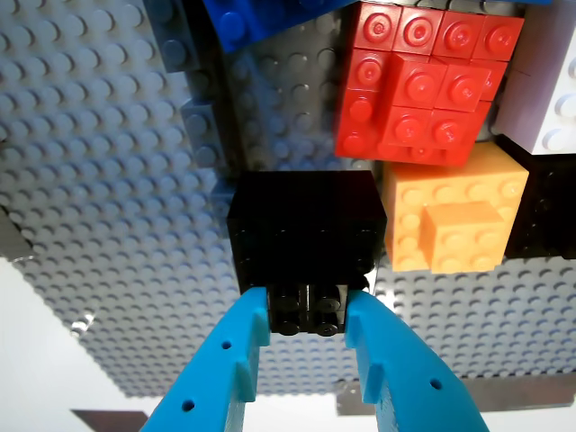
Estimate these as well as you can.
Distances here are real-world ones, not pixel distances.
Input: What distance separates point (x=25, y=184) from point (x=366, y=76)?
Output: 11.9 cm
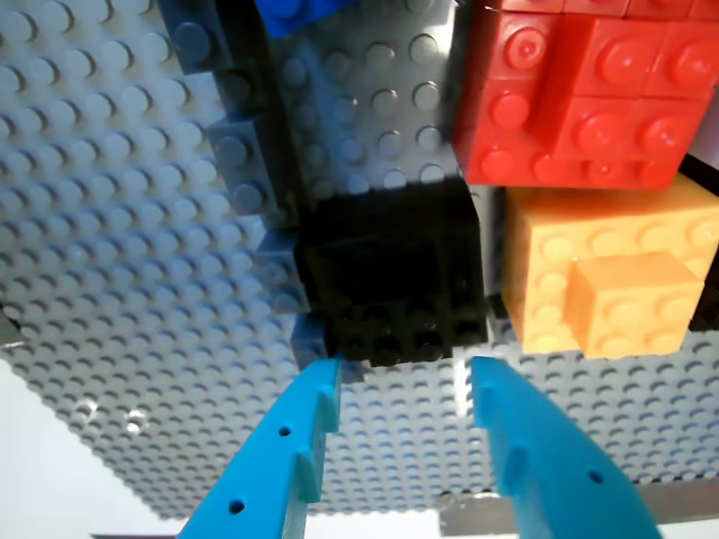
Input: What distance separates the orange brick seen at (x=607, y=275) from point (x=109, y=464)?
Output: 18.3 cm
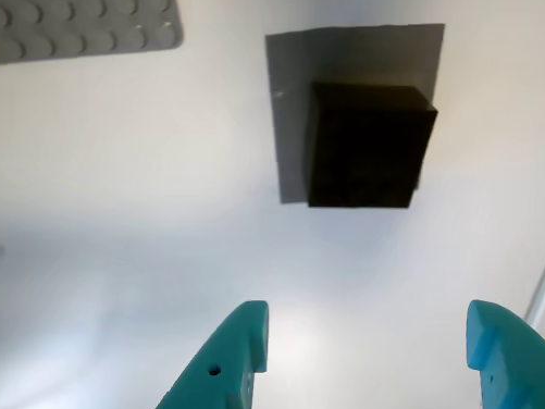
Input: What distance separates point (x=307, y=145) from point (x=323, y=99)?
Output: 1.9 cm
